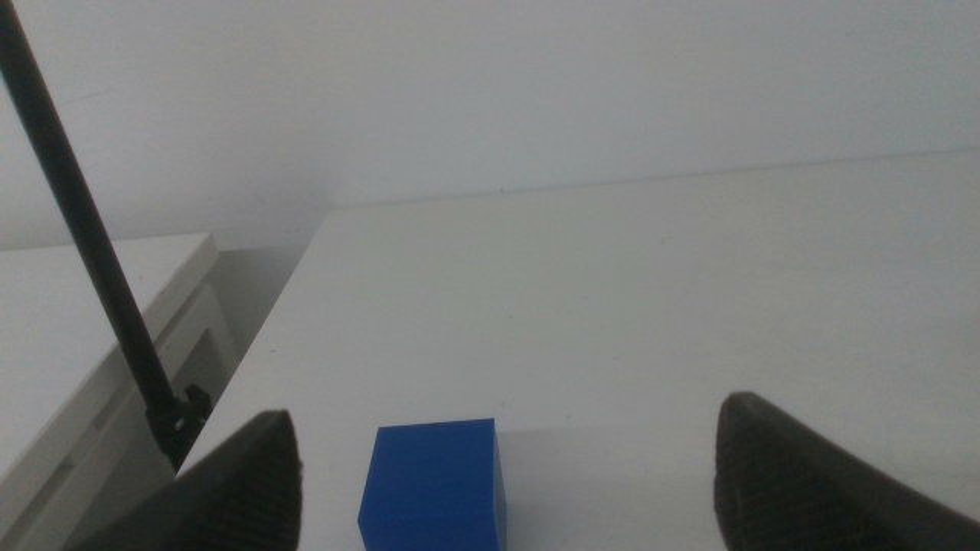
If some code reports x(the small deep-blue cube at (434, 507)) > x(the thin black rod at (22, 74)) for this photo, which way across the image, left or right, does its x-axis run? Format: JSON
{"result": "right"}

Looking at this photo's reflection in a mirror, which side of the picture is the thin black rod at (22, 74) on, left or right? Format: JSON
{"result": "right"}

Would the small deep-blue cube at (434, 507) need a longer hook than the thin black rod at (22, 74) to pull it in to the camera? Format: JSON
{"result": "no"}

Does the thin black rod at (22, 74) miss out on being the less distant of it and the small deep-blue cube at (434, 507) from the lens? Format: JSON
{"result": "yes"}

